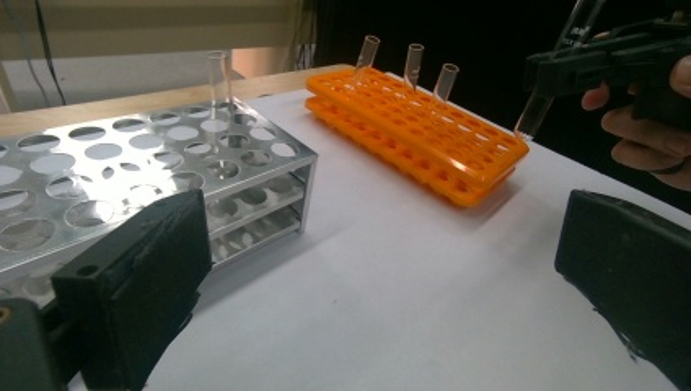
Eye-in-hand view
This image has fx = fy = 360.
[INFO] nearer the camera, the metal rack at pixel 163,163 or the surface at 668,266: The surface at 668,266
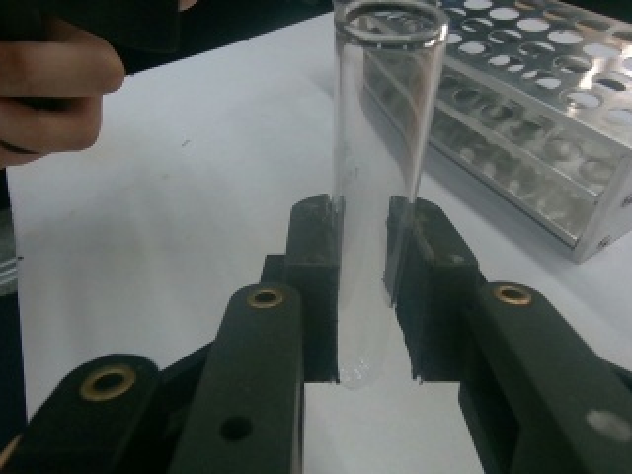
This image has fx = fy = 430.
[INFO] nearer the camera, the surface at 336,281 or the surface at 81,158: The surface at 336,281
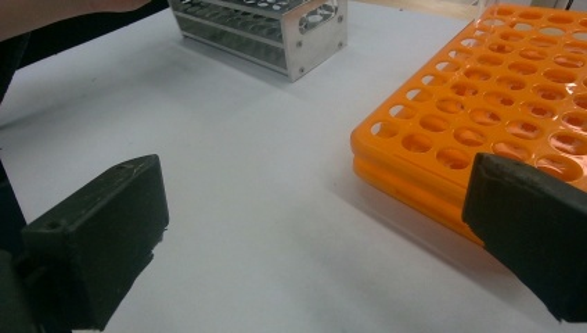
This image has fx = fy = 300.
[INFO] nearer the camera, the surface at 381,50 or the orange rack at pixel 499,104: The orange rack at pixel 499,104
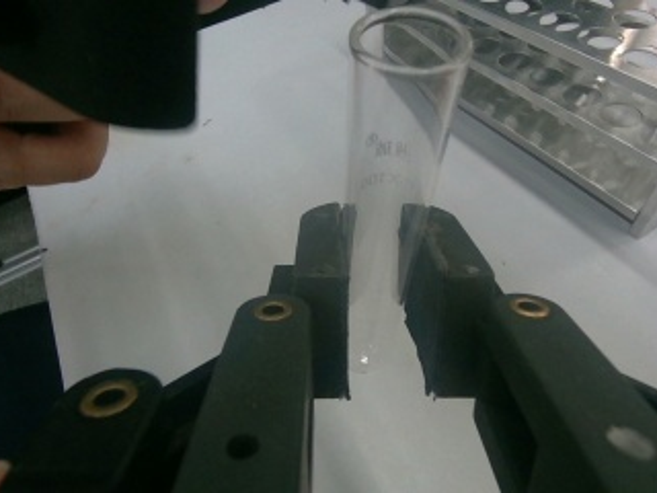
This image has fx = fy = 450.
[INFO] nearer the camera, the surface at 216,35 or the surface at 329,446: The surface at 329,446
